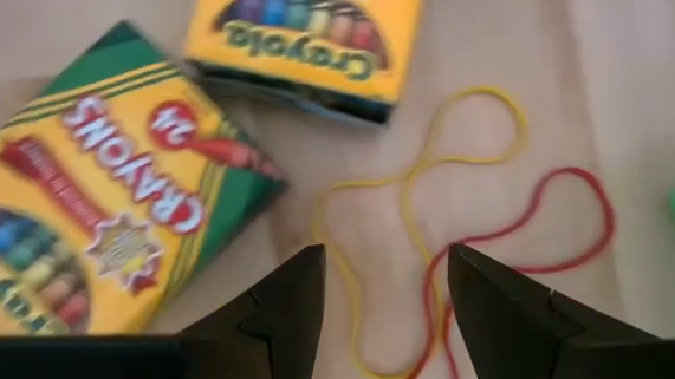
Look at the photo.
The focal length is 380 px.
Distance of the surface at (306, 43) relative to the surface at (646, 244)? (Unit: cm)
Estimated: 16.0 cm.
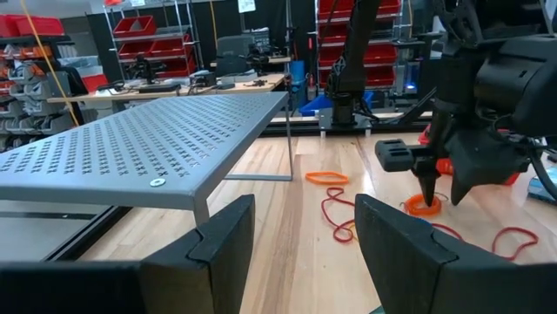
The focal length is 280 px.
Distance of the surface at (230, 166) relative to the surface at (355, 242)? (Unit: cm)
Estimated: 20.5 cm.
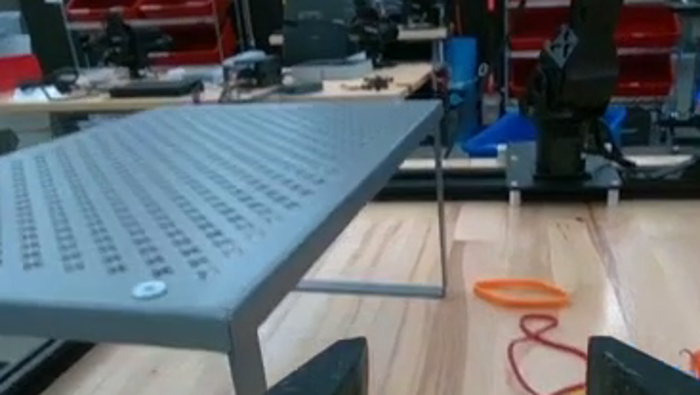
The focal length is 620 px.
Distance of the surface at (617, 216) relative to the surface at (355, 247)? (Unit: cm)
Estimated: 27.5 cm.
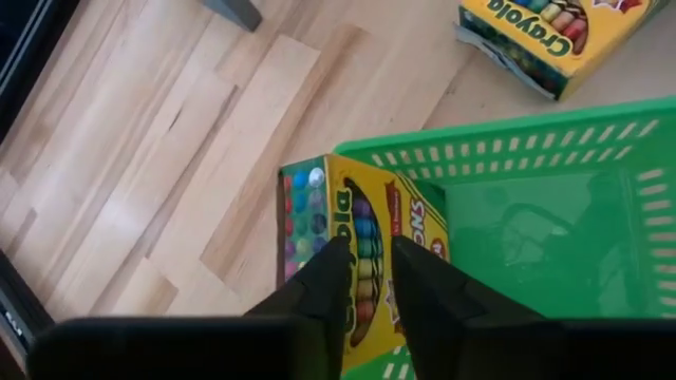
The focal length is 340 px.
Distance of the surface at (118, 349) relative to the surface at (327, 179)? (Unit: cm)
Estimated: 7.6 cm.
